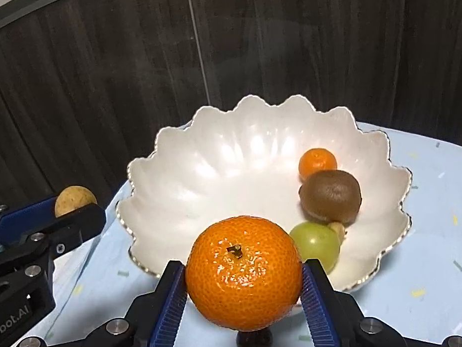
Suppose a person claims the orange near x=244, y=265 is farther from the lens than the kiwi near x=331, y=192. Is that person right or wrong?
Options: wrong | right
Answer: wrong
From the camera's view, to catch the kiwi before it topples sideways into the orange near x=244, y=265, put the support on its right or left side?
Options: right | left
Answer: left
If a sonar at the camera pinged, whose echo would come back last, the kiwi or the orange near x=244, y=265?
Options: the kiwi | the orange
Answer: the kiwi
Trading the positions of the orange near x=244, y=265 and the kiwi, which of them, the kiwi or the orange near x=244, y=265, moves to the left?
Options: the kiwi | the orange
Answer: the kiwi
Suppose the image is mirrored top-to-bottom; is the kiwi then positioned higher in it than the orange near x=244, y=265?
Options: yes | no
Answer: no
Which side of the photo, bottom or top, should a crop start from so that the kiwi disappears before the orange near x=244, y=265?
Options: bottom | top
Answer: top
